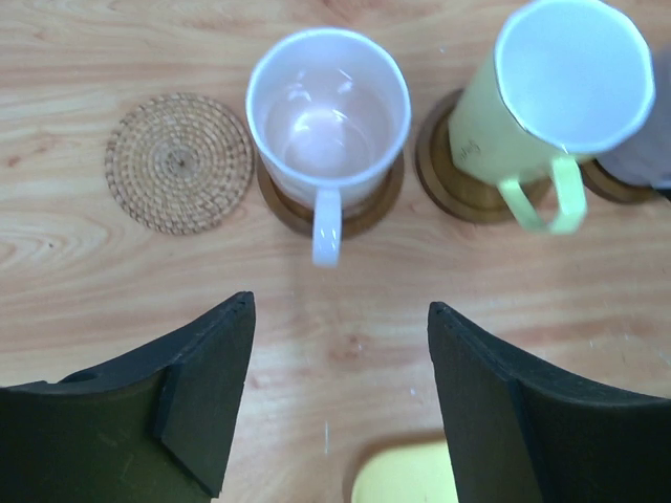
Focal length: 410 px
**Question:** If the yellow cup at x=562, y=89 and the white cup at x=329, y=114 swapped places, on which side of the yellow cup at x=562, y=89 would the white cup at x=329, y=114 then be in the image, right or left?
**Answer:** Right.

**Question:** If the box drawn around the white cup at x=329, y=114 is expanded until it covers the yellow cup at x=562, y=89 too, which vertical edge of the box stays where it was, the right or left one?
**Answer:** Left.

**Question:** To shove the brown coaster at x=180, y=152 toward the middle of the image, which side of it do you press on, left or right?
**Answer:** Left.

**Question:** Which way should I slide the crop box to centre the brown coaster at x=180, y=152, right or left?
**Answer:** Left.

